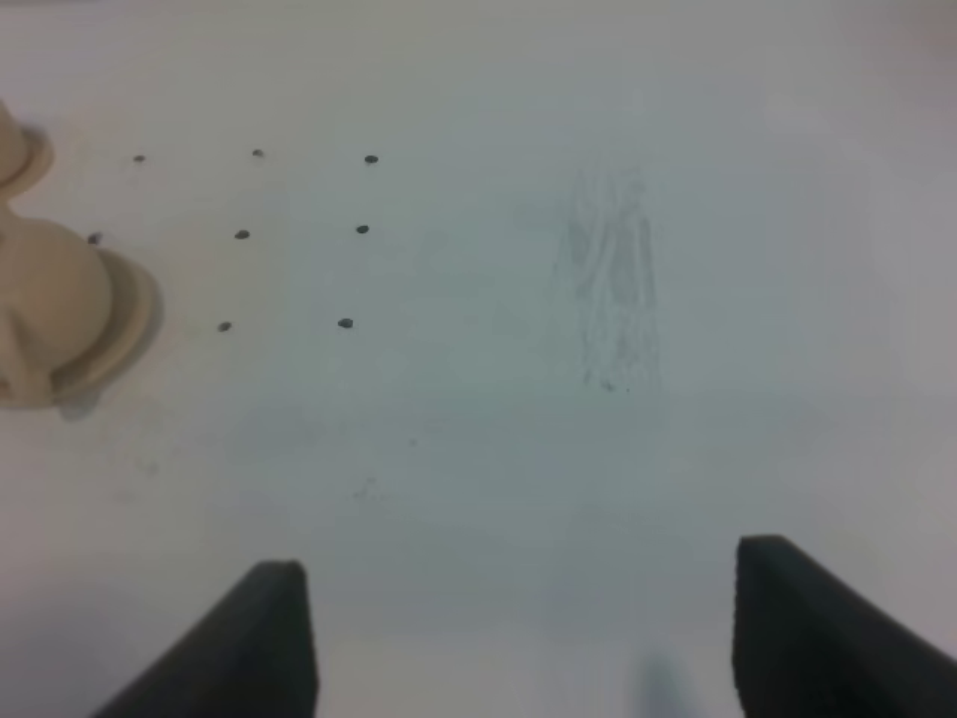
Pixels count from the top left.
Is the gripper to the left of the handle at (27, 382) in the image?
no
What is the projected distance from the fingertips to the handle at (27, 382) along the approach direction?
The handle at (27, 382) is 30.6 centimeters ahead.
